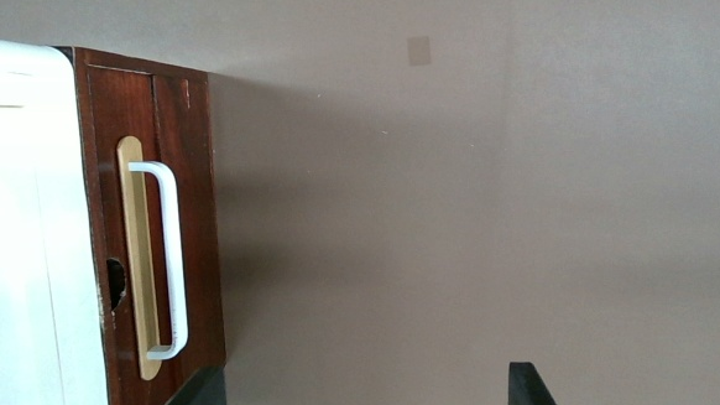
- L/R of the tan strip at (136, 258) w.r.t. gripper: left
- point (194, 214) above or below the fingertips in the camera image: above
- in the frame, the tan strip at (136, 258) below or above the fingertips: above
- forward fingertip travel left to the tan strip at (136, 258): 9 in
